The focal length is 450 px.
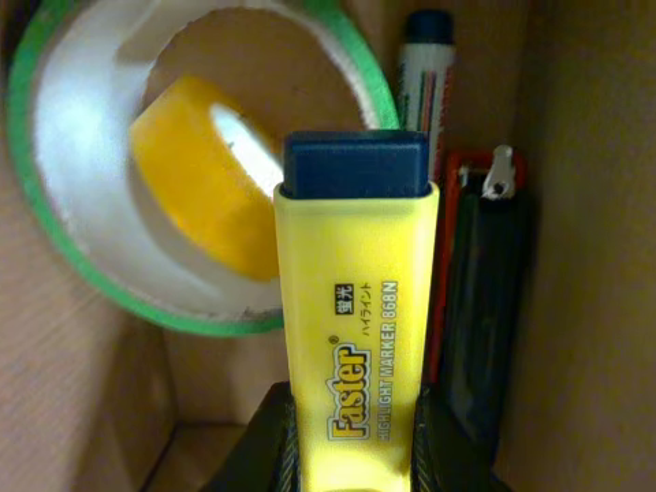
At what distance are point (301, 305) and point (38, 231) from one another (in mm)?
86

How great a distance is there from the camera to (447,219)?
0.134 meters

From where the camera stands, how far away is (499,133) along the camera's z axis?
0.448 ft

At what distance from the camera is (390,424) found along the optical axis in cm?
8.4

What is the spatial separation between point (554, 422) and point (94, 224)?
13.1 cm

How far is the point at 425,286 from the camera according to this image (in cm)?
7.4

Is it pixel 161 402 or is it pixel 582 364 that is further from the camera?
pixel 161 402

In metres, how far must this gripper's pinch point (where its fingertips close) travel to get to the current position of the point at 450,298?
0.054

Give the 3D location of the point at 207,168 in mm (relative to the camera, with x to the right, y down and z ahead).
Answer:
(-28, -18, 107)

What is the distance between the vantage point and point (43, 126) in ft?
0.360

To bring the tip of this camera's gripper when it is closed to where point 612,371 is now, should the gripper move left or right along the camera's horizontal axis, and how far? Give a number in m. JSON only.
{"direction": "right", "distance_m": 0.050}

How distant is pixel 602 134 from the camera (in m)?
0.088

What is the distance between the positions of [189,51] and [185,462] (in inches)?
6.19

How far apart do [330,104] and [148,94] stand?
57 millimetres

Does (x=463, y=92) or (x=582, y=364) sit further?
(x=463, y=92)

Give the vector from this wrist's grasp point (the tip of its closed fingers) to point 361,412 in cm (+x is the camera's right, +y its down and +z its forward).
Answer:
(0.1, -0.3, -1.2)

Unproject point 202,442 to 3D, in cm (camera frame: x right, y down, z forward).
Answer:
(-5.3, 8.4, 19.4)

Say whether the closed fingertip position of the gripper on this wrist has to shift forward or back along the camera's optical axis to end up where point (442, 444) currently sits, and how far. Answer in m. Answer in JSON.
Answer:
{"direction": "back", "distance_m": 0.030}

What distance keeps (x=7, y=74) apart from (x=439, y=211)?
0.119 metres

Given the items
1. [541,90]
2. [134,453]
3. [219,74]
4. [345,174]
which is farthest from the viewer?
[134,453]

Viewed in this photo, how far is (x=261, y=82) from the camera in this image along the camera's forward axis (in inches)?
5.54

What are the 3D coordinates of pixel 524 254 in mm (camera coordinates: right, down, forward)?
(56, 3, 123)

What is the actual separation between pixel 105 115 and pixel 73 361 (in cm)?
7.2

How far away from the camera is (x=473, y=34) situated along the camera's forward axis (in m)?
0.127

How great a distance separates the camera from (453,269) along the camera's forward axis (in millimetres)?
131

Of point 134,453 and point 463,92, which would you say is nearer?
point 463,92

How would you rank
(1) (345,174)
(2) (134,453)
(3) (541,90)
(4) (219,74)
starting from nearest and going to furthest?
(1) (345,174)
(3) (541,90)
(4) (219,74)
(2) (134,453)
